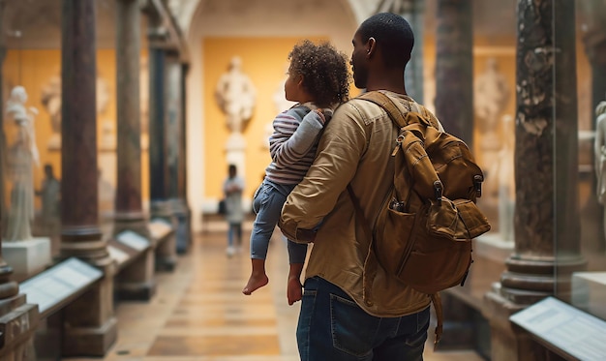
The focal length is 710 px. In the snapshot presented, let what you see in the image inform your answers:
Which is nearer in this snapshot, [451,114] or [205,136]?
[451,114]

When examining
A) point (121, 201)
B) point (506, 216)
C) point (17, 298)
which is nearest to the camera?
point (17, 298)

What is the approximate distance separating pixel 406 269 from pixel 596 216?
7.95 ft

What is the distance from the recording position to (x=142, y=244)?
8.91 meters

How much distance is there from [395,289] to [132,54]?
7.78 metres

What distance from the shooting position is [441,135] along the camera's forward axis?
2148 mm

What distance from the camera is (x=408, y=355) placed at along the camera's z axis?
2250mm

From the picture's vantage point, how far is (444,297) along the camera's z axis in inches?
255

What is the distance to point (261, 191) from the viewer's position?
2291mm

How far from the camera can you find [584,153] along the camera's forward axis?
4.23m

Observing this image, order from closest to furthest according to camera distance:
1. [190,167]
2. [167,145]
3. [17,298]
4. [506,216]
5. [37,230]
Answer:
1. [17,298]
2. [37,230]
3. [506,216]
4. [167,145]
5. [190,167]

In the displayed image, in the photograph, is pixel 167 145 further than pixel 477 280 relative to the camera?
Yes

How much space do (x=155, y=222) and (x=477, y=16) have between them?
23.7ft

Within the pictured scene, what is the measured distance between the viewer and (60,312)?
20.1 feet

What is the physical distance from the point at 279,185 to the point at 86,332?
445cm

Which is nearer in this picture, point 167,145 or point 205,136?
point 167,145

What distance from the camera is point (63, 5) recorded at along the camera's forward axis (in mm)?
6500

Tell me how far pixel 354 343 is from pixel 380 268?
0.24 metres

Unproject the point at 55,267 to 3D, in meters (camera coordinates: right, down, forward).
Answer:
(-2.00, 0.70, 5.76)

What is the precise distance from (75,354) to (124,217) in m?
3.14

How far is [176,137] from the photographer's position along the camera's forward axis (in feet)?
48.8

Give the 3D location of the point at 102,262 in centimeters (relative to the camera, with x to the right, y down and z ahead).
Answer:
(-180, 74, 638)

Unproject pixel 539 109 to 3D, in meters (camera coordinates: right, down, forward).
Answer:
(1.46, -0.44, 4.41)
